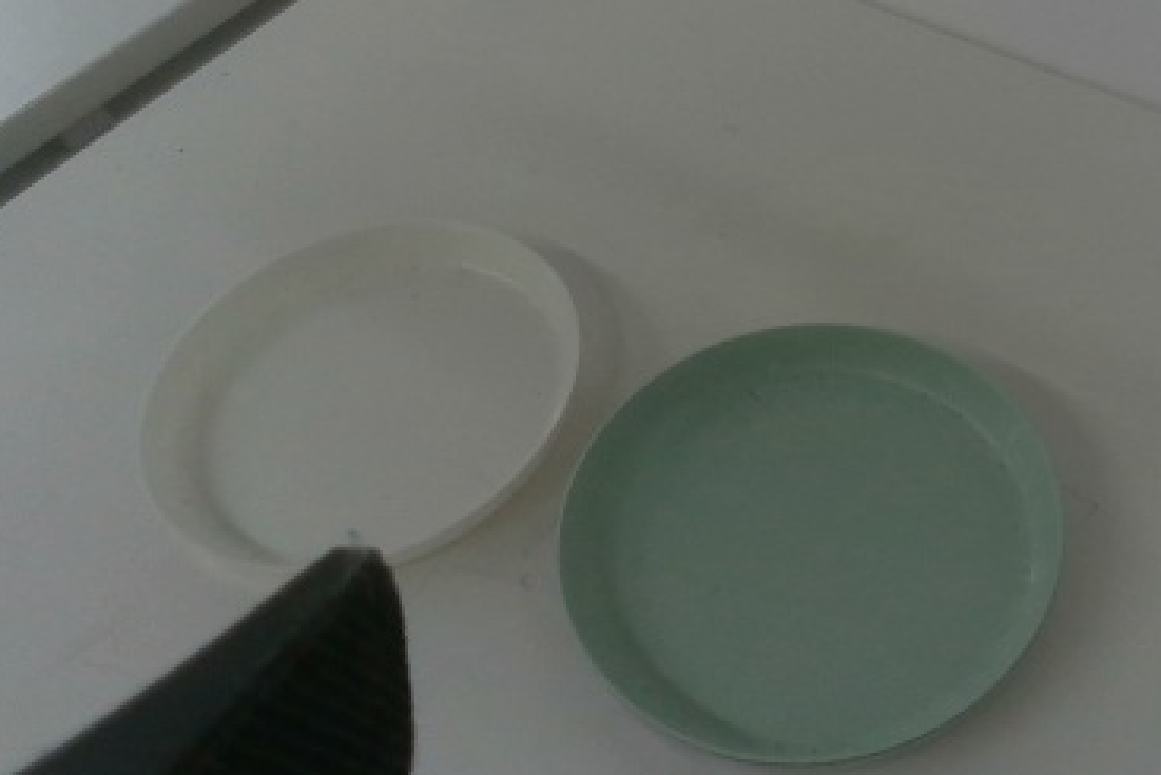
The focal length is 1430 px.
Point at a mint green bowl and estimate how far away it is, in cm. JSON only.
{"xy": [811, 517], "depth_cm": 54.8}
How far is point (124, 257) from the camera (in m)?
0.703
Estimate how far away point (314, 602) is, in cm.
10.3
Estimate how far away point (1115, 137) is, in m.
0.688
